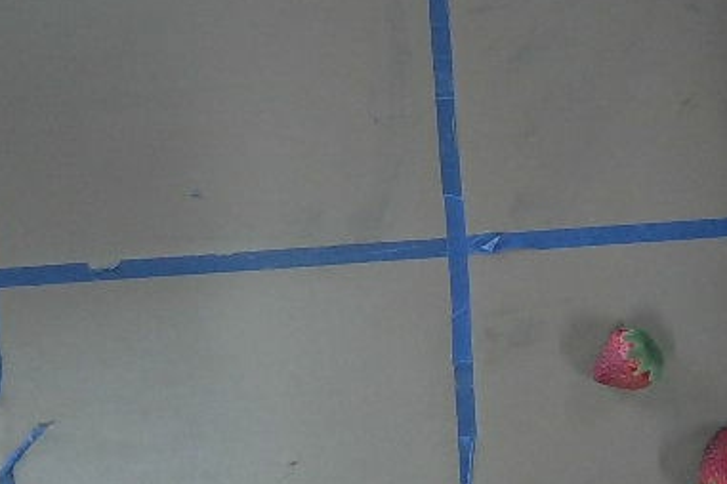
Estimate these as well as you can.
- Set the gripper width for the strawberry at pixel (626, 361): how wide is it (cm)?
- Probably around 3.2 cm.
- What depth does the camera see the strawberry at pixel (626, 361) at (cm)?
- Its depth is about 43.9 cm.
